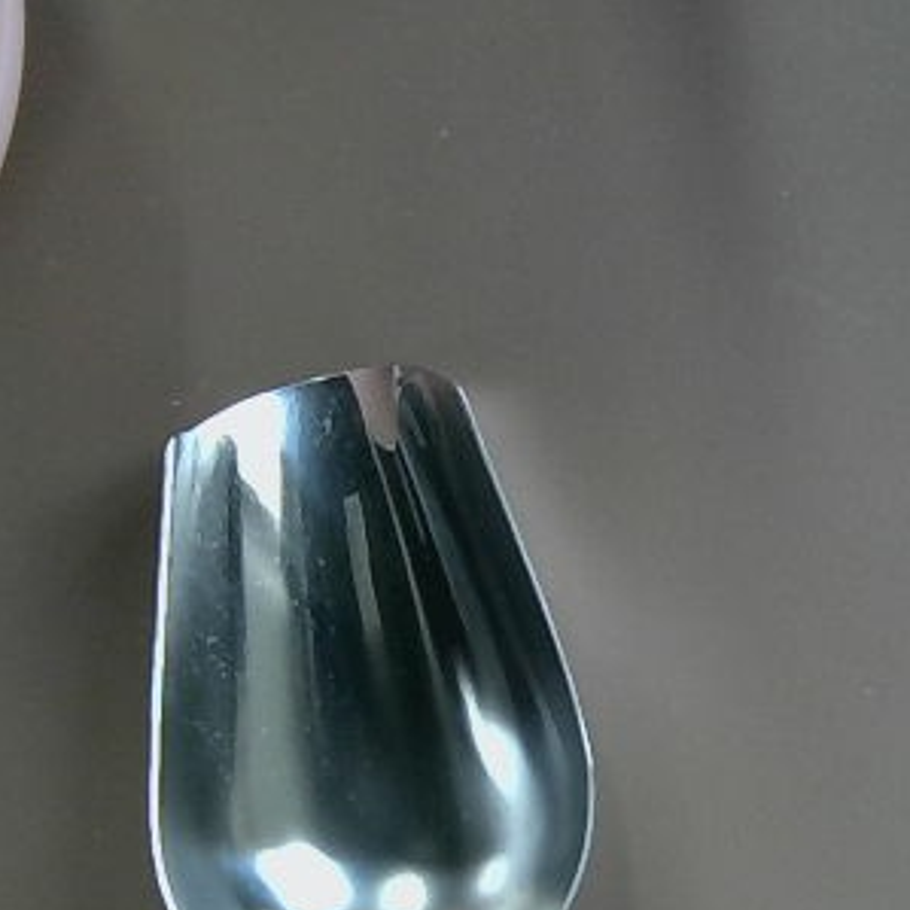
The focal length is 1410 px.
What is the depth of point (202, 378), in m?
0.334
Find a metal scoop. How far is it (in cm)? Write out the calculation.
Location: (372, 762)
Edge pixels: (159, 876), (576, 876)
Apparent size = 576 - 159 = 417 px
Physical size ≈ 9.1 cm
Depth = focal length * physical size / apparent size = 1410 * 9.1 / 417 = 30.8 cm
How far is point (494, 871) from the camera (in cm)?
30.7
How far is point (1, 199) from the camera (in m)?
0.336
